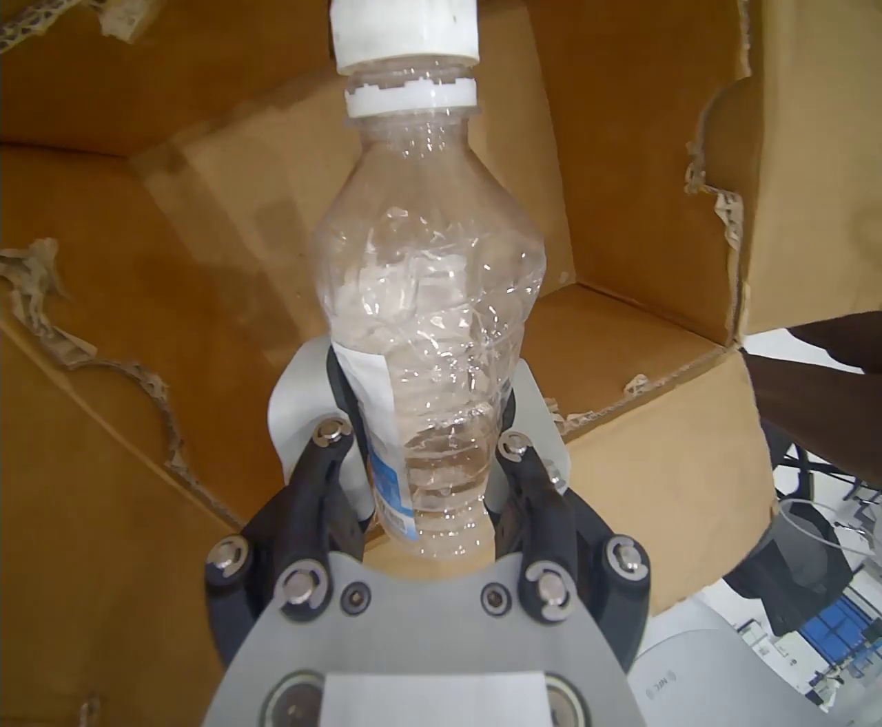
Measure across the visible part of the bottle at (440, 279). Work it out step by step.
Real size ≈ 6.1 cm
Opposite edges: (315, 279), (542, 279)
Size in pixels = 542 - 315 = 227 px
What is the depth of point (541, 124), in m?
0.249
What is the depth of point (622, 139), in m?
0.196
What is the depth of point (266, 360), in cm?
27.7
